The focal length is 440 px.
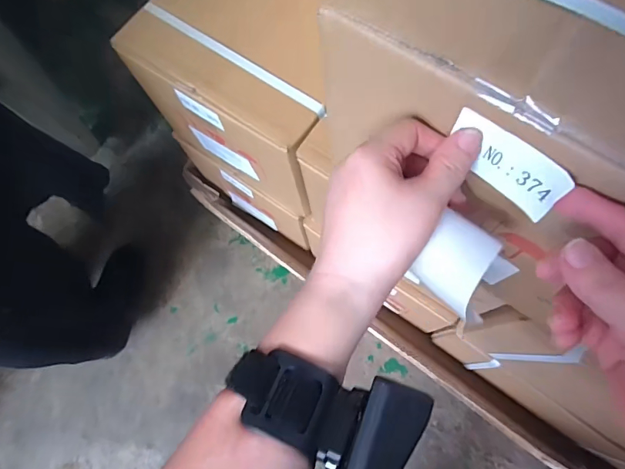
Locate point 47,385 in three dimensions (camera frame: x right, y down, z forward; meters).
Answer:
(-0.598, 0.339, 1.016)

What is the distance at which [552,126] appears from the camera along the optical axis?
215 millimetres

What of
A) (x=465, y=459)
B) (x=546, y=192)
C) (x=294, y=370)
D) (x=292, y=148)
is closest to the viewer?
(x=294, y=370)

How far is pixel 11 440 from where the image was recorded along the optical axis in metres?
1.00

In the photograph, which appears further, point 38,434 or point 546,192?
point 38,434

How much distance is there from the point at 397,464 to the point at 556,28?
0.23 metres

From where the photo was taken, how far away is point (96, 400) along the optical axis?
1.01 metres

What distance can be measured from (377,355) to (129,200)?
706 mm

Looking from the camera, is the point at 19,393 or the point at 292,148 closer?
the point at 292,148

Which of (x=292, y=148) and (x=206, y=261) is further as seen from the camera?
(x=206, y=261)

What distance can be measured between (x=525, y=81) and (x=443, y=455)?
3.018 feet

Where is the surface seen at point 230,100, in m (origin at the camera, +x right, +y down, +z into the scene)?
(-0.099, -0.160, 0.528)

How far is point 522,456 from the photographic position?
93.7 cm

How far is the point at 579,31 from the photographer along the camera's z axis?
221 mm

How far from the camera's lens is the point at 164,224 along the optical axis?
1.11 metres

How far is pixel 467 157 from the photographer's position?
24.7 cm

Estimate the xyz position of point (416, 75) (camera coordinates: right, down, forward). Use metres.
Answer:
(0.057, -0.087, 0.241)

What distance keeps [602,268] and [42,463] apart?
1173 millimetres

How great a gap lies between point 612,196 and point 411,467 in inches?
34.41

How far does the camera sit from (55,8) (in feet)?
4.00

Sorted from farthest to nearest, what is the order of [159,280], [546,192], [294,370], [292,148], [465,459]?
[159,280]
[465,459]
[292,148]
[546,192]
[294,370]

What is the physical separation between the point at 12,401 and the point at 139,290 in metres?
0.36

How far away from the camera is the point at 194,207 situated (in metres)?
1.13
